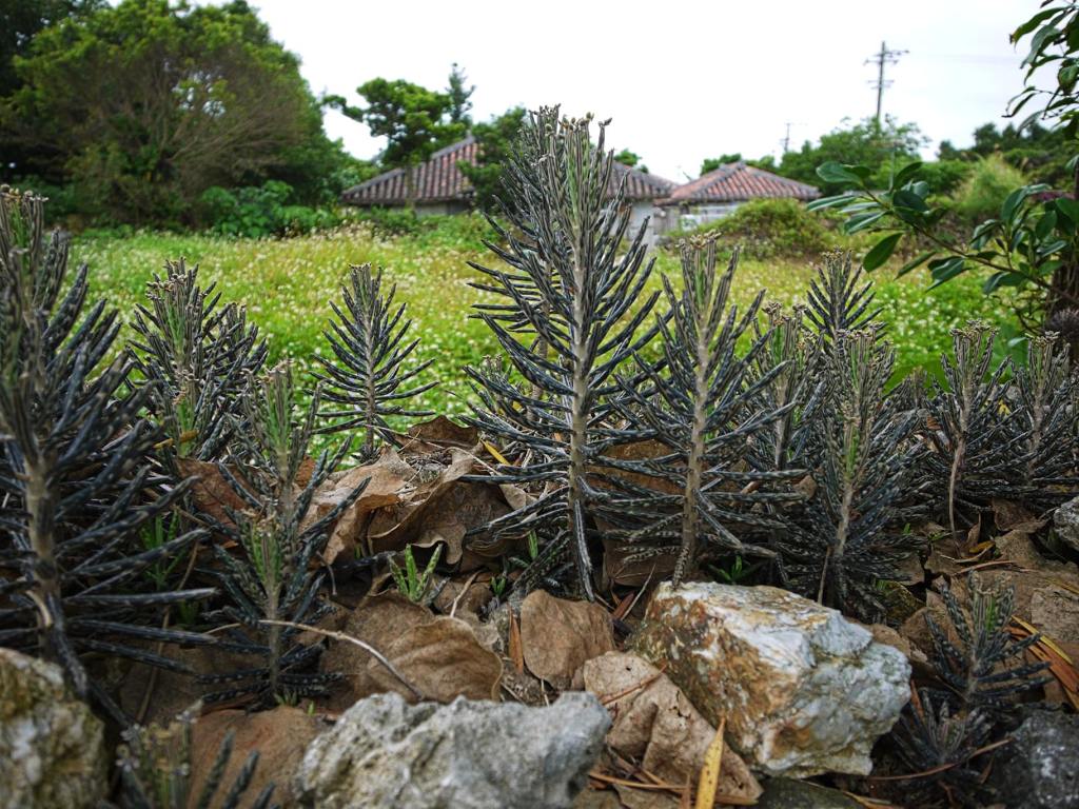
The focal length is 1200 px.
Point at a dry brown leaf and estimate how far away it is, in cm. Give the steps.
Position in the image: (660, 723)
Endpoints: (586, 663), (752, 798)
Size in pixels = sqrt((752 - 586)^2 + (798 - 663)^2) = 214 px
Actual size ≈ 12.9 cm
Depth = focal length * actual size / size in pixels = 1200 * 12.9 / 214 = 72.3 cm
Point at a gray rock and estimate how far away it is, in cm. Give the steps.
Position in the image: (778, 674)
Endpoints: (646, 612), (890, 728)
Size in pixels = sqrt((890 - 646)^2 + (728 - 612)^2) = 270 px
Actual size ≈ 16.0 cm
Depth = focal length * actual size / size in pixels = 1200 * 16.0 / 270 = 71.1 cm
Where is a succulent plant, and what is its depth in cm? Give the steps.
Position in the image: (563, 333)
Endpoints: (549, 563), (571, 122)
Size in pixels = sqrt((571 - 549)^2 + (563 - 122)^2) = 442 px
Actual size ≈ 28.0 cm
Depth = focal length * actual size / size in pixels = 1200 * 28.0 / 442 = 76.0 cm
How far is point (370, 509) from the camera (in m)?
0.775
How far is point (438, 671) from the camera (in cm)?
72.4
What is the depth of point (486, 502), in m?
0.791
